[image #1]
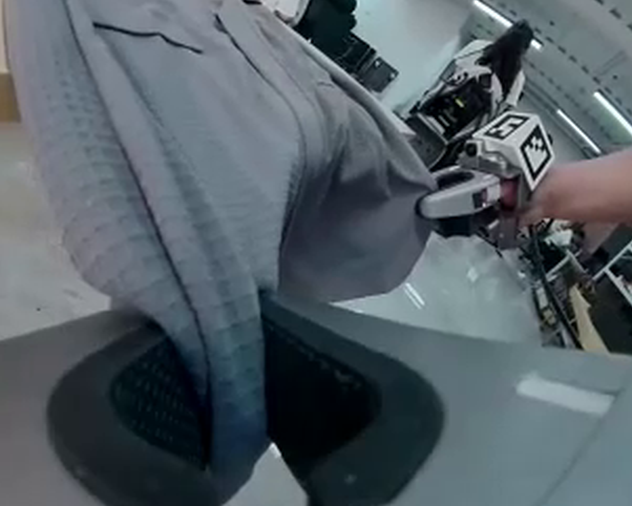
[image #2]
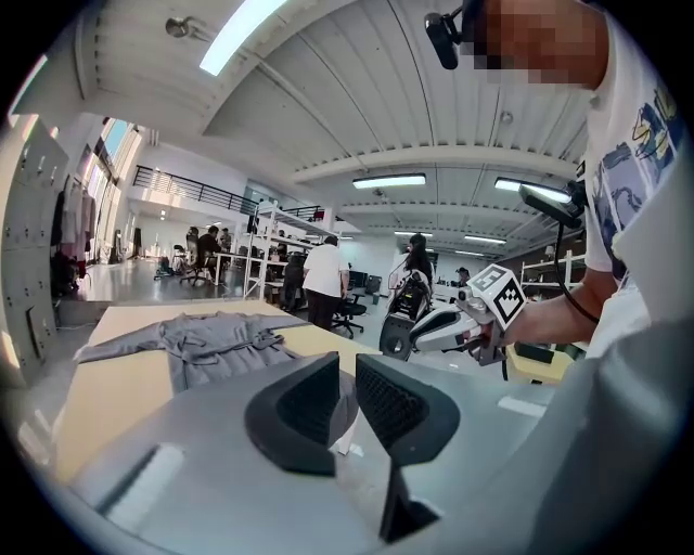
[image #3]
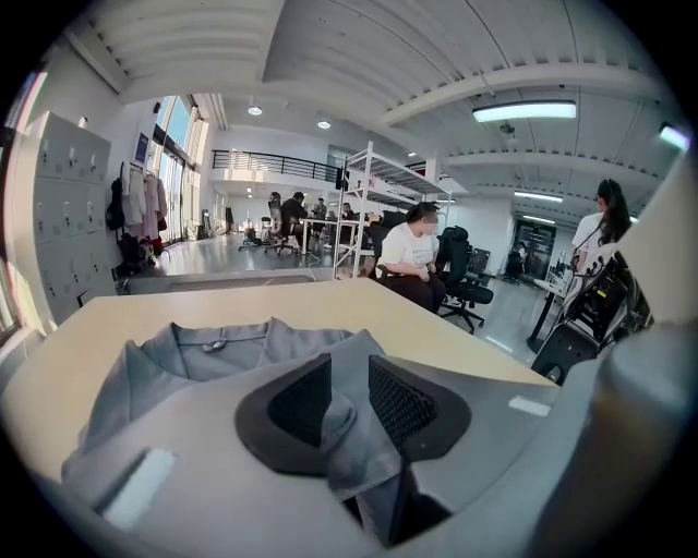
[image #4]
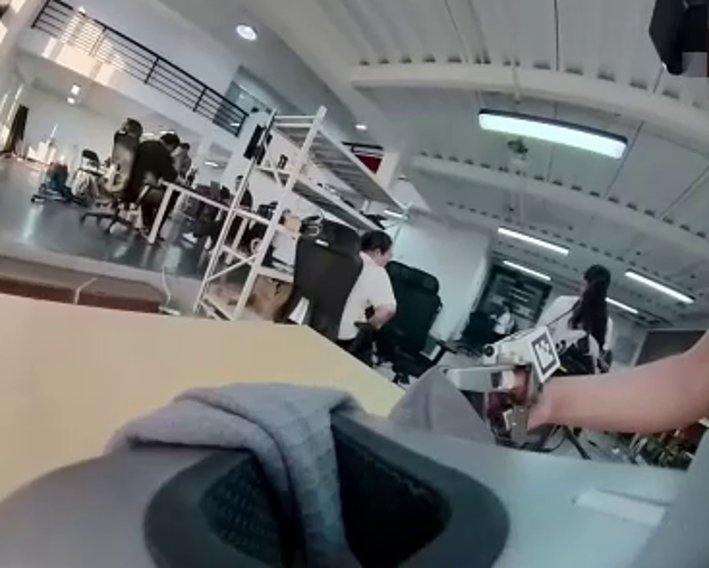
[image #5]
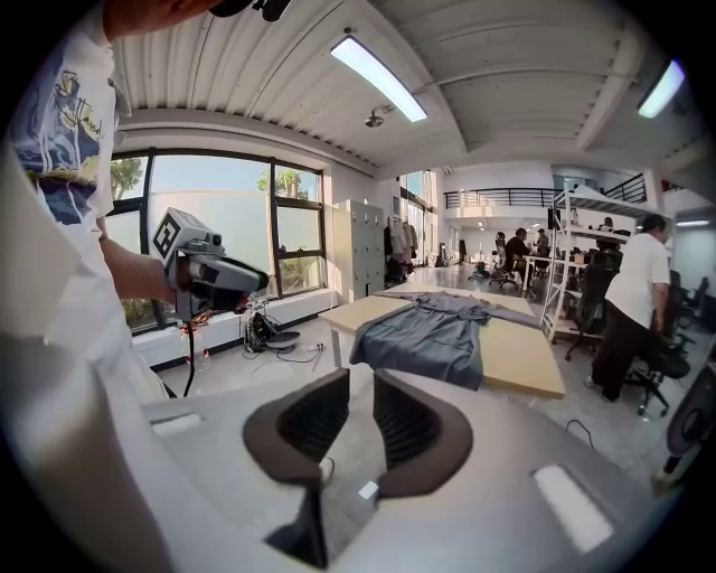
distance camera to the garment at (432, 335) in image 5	0.59 metres
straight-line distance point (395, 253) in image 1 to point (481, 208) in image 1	0.11 metres
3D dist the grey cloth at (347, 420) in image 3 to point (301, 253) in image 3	3.49 metres
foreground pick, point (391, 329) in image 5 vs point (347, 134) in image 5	point (391, 329) in image 5
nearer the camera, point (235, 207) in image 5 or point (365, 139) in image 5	point (235, 207) in image 5
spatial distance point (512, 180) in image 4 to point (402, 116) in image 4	1.66 metres
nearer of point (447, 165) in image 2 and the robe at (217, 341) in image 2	the robe at (217, 341) in image 2
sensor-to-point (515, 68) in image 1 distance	1.41 metres
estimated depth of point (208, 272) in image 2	3.31 metres
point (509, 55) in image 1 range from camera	1.40 metres
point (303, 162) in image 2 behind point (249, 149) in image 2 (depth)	0.51 metres
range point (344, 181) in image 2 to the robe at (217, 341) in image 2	3.49 metres
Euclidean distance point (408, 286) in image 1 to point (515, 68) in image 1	1.44 metres
